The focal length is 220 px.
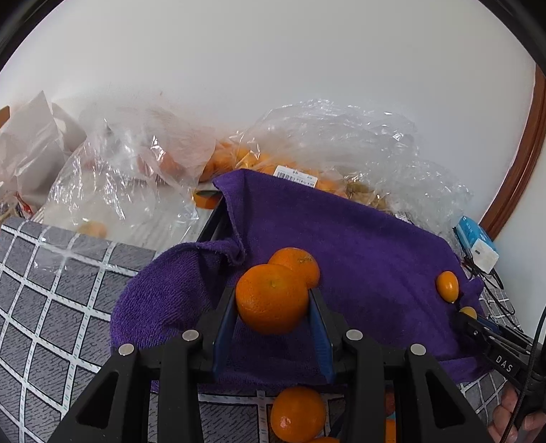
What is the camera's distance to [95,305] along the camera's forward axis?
10.8cm

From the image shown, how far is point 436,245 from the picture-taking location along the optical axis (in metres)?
0.263

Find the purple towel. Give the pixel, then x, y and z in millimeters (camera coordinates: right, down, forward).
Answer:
(364, 247), at (110, 30, 246)

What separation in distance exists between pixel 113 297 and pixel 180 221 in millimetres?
81

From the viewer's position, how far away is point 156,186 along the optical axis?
0.188 meters

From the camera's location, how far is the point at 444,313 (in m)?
0.184

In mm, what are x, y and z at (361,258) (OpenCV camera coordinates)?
(99, 41, 228)

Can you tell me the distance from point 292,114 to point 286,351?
28.7 centimetres

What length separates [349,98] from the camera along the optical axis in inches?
12.15

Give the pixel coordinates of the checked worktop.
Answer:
[43,276]

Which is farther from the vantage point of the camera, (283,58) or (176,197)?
(283,58)

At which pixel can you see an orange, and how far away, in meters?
(272, 299), 0.098 meters

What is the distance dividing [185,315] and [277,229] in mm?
144

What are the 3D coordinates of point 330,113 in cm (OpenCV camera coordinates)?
(8.5, -16.3, 29.3)

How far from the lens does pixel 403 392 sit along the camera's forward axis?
4.8 centimetres

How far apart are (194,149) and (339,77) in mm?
254

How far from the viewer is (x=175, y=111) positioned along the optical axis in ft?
1.032

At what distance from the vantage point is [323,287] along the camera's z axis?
0.179 meters

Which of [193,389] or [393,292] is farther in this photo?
[393,292]

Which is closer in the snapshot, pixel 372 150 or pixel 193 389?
pixel 193 389
